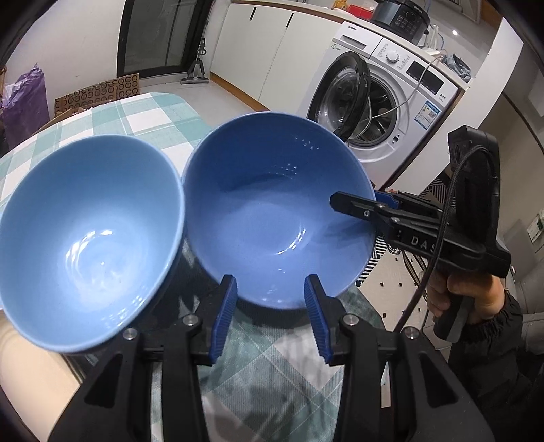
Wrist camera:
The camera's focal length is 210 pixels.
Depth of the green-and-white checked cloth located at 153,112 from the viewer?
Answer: approximately 32.2 centimeters
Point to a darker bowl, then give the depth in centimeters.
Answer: 272,211, 23.2 centimeters
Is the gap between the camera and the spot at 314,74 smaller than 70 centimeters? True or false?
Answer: false
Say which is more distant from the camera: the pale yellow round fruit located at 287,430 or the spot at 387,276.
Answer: I can't spot any pale yellow round fruit.
